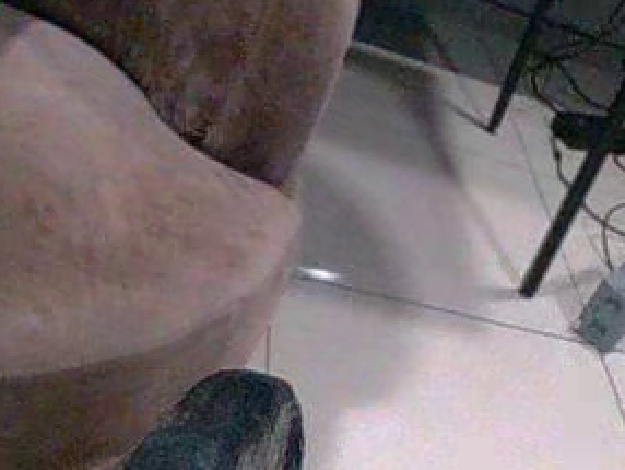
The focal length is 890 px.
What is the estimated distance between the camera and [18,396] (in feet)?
1.978

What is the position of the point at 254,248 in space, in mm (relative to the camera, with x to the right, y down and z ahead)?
(-45, 11, 746)

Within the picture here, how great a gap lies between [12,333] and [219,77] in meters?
0.290

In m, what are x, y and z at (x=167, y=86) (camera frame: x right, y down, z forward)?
(-0.123, -0.127, 0.821)

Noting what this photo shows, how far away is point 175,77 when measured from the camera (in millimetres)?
809

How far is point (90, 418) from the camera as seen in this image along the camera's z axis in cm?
65.9

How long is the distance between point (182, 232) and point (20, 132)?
0.137m

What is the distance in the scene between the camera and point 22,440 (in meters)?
0.637

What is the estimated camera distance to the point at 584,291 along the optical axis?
1.511m

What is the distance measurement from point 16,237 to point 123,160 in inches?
5.43

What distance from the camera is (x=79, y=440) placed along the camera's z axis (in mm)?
671

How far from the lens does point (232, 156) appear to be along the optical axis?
805 millimetres

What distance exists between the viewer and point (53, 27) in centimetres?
91.0

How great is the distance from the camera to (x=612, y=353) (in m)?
1.389

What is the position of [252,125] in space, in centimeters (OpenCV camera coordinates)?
(-4.8, -9.1, 78.4)
